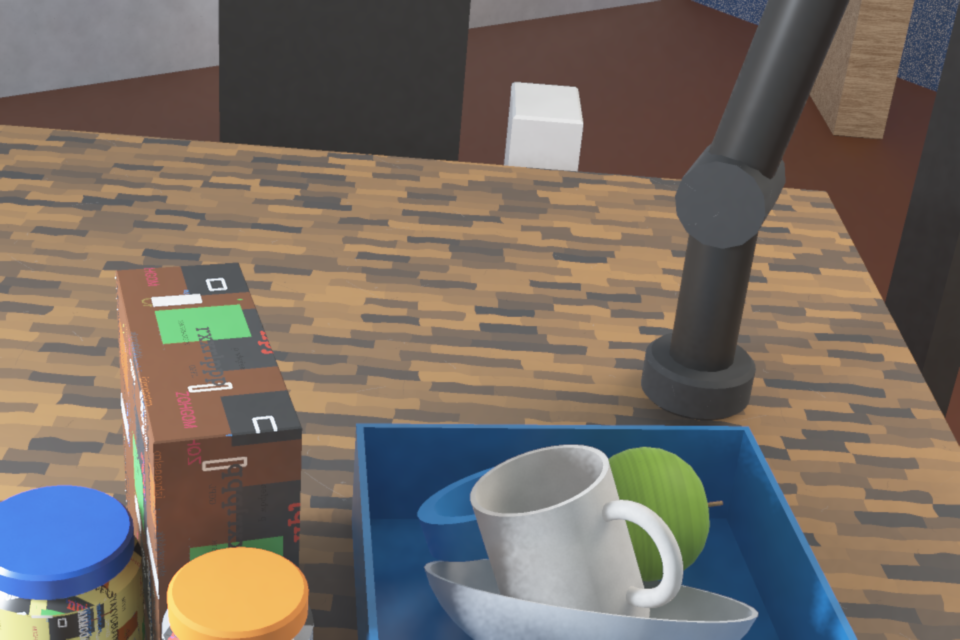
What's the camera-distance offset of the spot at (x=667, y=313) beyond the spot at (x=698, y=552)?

Looks like 15.2 in.

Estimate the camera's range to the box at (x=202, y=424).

I'd say 25.4 in.

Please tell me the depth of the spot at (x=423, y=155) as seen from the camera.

I'd say 106.9 in.

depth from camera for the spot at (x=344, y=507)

Somewhere near 37.0 in.

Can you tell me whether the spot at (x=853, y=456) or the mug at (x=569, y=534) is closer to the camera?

The mug at (x=569, y=534), it seems.

